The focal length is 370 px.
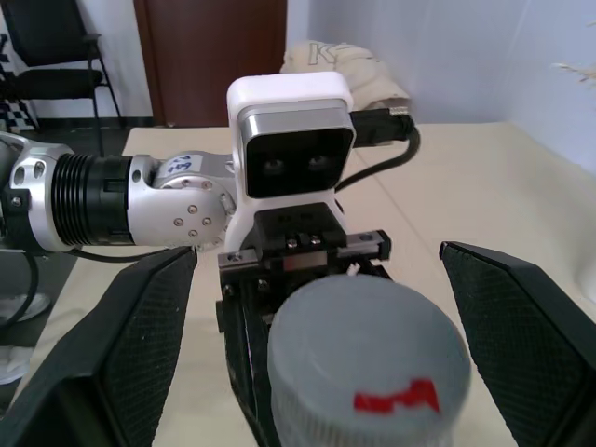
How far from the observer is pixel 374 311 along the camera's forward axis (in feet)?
0.299

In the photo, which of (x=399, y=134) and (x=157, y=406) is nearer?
(x=157, y=406)

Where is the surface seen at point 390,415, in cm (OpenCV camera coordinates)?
(1.9, 3.8, 7.0)

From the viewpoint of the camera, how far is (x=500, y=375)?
2.96 inches

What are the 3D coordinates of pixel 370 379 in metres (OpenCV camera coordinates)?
(0.016, 0.033, 0.076)

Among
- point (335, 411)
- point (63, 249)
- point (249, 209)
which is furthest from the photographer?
point (63, 249)

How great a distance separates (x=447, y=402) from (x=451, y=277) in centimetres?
3.1

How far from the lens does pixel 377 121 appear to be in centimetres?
15.2

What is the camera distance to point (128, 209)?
21.0cm

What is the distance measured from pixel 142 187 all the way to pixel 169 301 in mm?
146

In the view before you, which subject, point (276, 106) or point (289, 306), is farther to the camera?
point (276, 106)

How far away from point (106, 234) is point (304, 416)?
0.184 meters

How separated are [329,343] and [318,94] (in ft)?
0.283

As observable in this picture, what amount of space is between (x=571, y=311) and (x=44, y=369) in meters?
0.088

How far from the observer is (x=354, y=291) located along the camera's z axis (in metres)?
0.096

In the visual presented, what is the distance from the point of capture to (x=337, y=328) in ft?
0.280

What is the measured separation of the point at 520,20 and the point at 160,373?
3.165 ft

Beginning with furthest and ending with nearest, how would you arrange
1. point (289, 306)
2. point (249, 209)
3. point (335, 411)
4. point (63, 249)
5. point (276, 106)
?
point (63, 249)
point (249, 209)
point (276, 106)
point (289, 306)
point (335, 411)

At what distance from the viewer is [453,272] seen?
9.3 centimetres

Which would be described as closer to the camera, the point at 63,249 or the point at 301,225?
the point at 301,225

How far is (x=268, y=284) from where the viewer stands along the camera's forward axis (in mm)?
152

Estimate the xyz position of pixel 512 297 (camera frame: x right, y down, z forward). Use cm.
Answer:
(4.3, 1.6, 7.2)

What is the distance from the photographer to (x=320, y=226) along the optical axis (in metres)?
0.156
